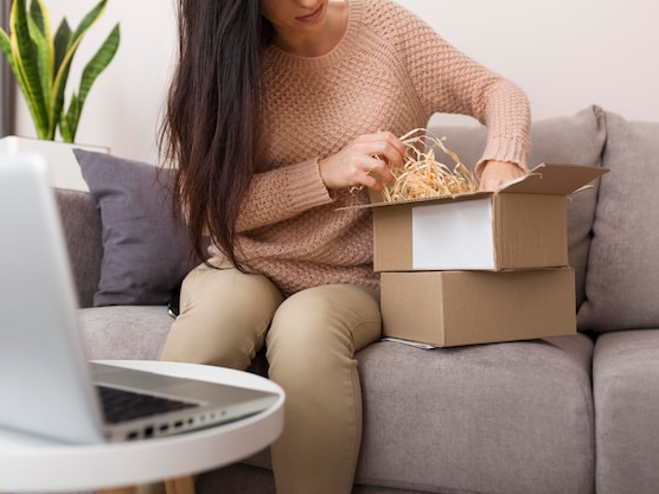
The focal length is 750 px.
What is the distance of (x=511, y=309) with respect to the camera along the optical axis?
45.1 inches

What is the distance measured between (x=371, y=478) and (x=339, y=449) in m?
0.11

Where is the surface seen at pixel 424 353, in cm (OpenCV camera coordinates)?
(14, 16, 113)

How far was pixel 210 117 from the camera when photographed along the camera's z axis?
1.30 meters

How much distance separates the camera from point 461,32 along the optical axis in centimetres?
200

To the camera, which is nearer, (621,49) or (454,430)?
(454,430)

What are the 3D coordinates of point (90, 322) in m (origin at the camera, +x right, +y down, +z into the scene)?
(-0.46, 0.15, 1.45)

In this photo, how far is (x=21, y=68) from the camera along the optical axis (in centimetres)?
228

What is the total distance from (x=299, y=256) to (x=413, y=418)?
0.38 meters

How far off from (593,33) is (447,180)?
0.89 m

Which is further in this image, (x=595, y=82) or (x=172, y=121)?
(x=595, y=82)

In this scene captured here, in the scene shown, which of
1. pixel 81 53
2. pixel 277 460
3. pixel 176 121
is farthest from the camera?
pixel 81 53

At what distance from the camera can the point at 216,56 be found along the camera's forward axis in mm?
1289

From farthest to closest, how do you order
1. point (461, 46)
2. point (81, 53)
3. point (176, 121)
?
point (81, 53)
point (461, 46)
point (176, 121)

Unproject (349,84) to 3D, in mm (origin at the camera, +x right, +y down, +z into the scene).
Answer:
(36, -297, 1376)

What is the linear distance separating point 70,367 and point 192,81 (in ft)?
2.98

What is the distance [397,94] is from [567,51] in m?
0.76

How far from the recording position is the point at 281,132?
1364mm

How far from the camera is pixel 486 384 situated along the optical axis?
42.2 inches

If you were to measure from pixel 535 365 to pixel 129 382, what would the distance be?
595 mm

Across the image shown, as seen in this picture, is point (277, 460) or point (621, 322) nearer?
point (277, 460)

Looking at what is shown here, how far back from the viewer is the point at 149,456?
531 mm

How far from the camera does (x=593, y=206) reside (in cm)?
159
